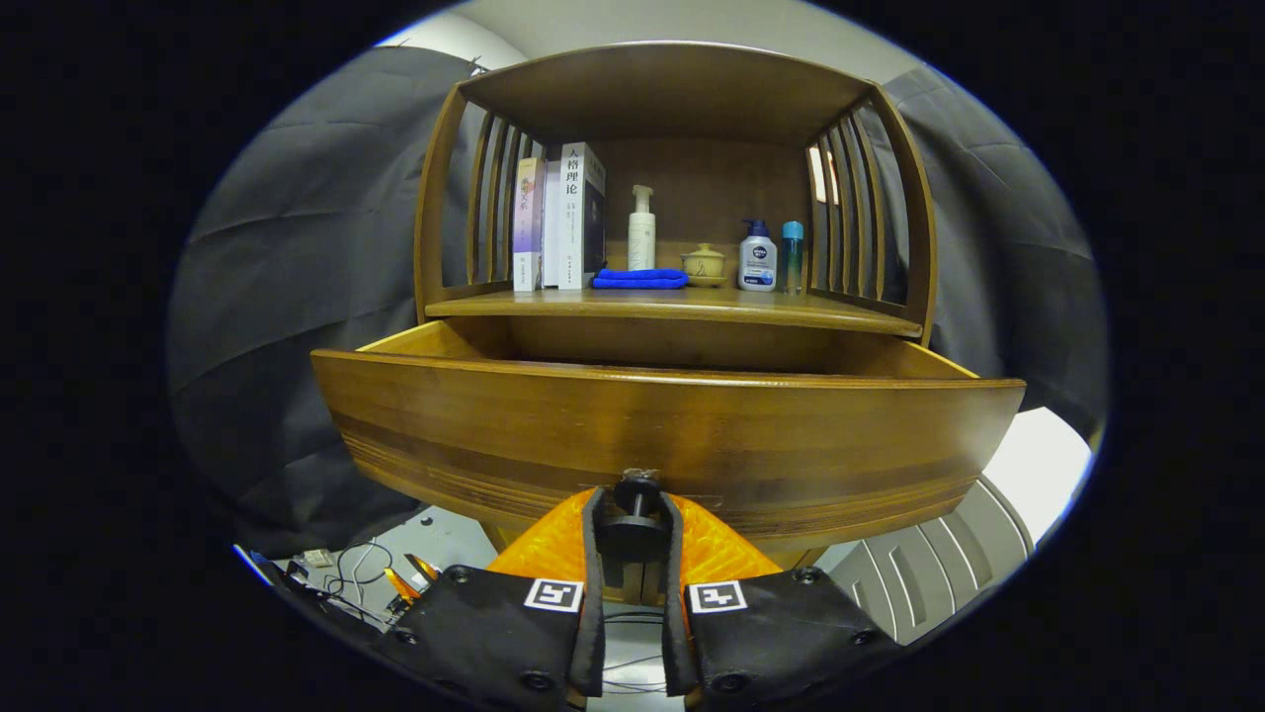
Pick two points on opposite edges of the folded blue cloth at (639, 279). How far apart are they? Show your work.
Real size ~ 13.6 cm
Opposite edges: (592, 280), (688, 278)
Size in pixels = sqrt((688 - 592)**2 + (280 - 278)**2) = 96 px
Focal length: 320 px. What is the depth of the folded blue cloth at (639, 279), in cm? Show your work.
Distance from the camera = focal length * real size / size in pixels = 320 * 13.6 / 96 = 45.3 cm
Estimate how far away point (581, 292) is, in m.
0.39
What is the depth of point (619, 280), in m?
0.44
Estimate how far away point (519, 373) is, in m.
0.14
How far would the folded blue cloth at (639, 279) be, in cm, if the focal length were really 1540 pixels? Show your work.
Distance from the camera = focal length * real size / size in pixels = 1540 * 13.6 / 96 = 218.2 cm
